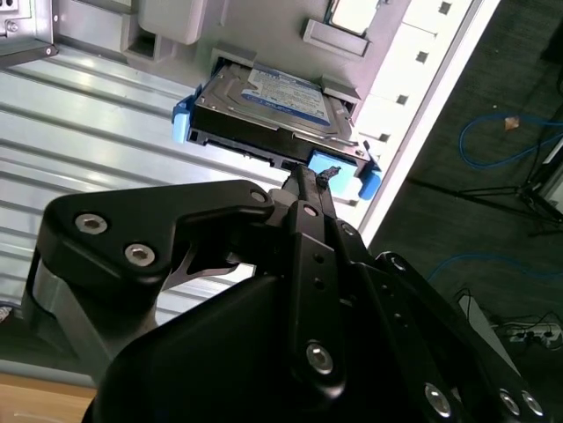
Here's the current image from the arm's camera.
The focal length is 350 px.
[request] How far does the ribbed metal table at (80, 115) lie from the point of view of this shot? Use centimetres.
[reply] 34
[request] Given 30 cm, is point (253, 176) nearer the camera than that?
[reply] no
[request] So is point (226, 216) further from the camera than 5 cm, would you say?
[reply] yes
